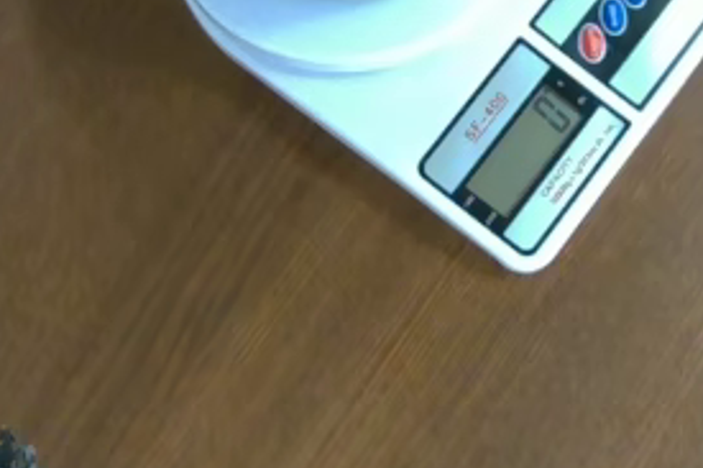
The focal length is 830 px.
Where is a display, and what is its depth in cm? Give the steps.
Position in the image: (535, 136)
Edges: (485, 203), (564, 99)
Size in the image = √((564 − 485)² + (203 − 99)²) = 131 px
Real size ≈ 5.2 cm
Depth = focal length × real size / size in the image = 830 × 5.2 / 131 = 32.9 cm
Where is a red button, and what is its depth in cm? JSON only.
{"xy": [594, 42], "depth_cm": 32.9}
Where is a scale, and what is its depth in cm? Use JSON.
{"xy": [492, 80], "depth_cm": 32.3}
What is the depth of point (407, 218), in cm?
33.6
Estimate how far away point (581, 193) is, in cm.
32.1
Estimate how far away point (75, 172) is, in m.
0.344
